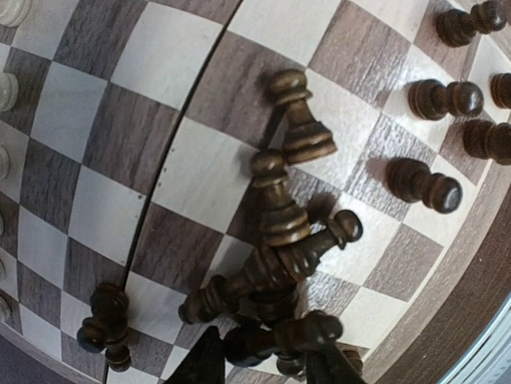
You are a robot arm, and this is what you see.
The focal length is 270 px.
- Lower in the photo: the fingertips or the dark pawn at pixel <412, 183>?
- The fingertips.
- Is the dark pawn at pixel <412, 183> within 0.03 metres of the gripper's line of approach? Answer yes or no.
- No.
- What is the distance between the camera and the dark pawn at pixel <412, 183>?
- About 0.078 metres.
